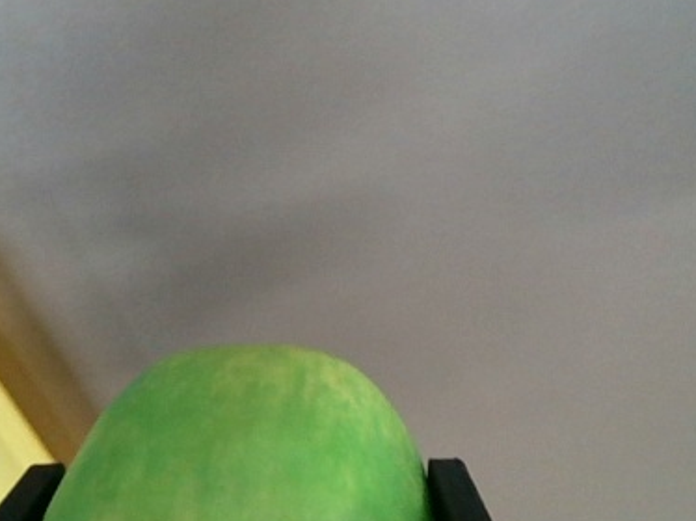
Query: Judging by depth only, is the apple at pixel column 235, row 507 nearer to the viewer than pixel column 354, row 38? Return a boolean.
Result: True
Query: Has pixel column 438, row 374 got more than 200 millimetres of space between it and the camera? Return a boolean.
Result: True
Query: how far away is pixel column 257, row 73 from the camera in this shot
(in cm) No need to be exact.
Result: Roughly 29 centimetres
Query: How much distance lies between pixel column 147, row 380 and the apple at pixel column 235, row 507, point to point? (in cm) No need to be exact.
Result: Roughly 4 centimetres
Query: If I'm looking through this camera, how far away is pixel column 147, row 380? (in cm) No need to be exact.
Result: Roughly 14 centimetres
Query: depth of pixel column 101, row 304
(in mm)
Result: Roughly 343 millimetres
